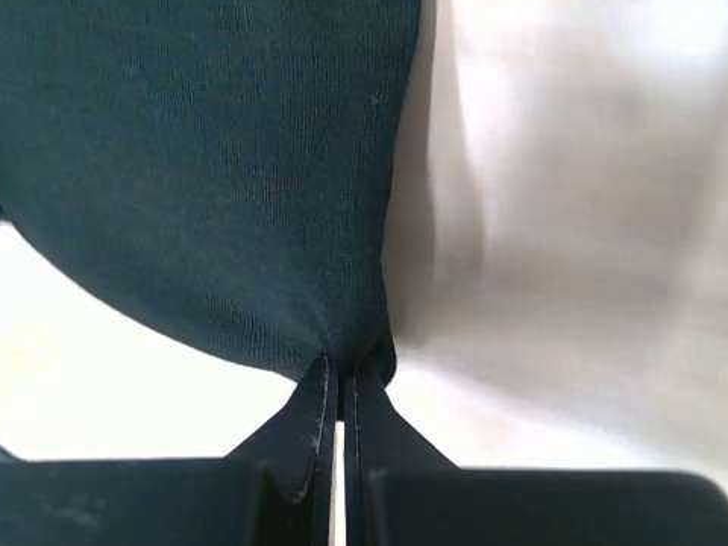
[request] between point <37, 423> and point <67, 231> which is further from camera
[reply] point <37, 423>
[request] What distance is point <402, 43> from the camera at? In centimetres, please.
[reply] 12.5
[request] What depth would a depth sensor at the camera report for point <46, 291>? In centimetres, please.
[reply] 25.6
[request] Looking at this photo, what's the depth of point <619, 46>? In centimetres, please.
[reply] 10.7
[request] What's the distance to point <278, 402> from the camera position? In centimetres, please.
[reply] 19.7
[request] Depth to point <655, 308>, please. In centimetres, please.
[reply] 12.0
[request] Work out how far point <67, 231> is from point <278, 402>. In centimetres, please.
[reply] 9.6
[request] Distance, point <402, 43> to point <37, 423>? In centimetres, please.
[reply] 30.3
